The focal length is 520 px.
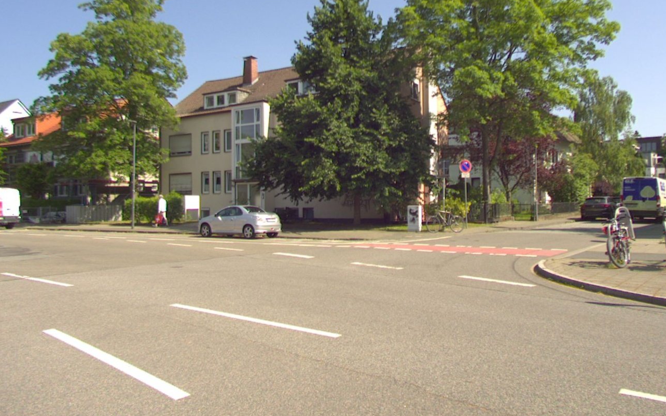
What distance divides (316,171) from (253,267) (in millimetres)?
12161

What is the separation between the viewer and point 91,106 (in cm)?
3478

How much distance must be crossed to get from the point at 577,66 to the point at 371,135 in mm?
11579

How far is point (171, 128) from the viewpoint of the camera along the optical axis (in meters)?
36.1

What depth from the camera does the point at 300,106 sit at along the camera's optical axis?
23094 mm

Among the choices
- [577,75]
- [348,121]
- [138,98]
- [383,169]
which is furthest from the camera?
[138,98]

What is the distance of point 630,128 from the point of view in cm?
4981

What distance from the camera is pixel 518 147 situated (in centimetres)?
3380

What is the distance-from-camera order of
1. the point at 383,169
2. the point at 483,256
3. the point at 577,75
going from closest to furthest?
the point at 483,256
the point at 383,169
the point at 577,75

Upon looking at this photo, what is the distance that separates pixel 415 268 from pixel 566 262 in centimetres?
338

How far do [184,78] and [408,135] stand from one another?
1983cm

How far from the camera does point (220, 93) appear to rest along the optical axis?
3667cm

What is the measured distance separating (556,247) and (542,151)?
57.7 feet

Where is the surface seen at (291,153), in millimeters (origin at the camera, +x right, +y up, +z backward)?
(-1887, 2473, -23941)

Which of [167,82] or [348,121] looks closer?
[348,121]

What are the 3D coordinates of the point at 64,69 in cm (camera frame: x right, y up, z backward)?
(-1777, 889, -3430)

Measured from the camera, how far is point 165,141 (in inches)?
1551

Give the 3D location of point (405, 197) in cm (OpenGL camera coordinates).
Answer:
(352, 52, -2506)

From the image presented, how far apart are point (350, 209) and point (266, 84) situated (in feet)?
44.1

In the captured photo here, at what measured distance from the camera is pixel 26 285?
9.52m

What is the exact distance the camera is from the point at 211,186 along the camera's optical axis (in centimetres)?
3693

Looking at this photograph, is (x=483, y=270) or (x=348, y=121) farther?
(x=348, y=121)
